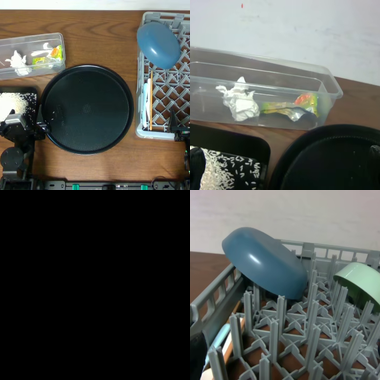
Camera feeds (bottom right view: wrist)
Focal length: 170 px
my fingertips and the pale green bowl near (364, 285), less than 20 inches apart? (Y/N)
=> Y
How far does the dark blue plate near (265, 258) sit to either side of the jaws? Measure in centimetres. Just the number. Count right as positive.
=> -4.5
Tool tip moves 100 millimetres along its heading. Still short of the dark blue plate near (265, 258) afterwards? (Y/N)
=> Y
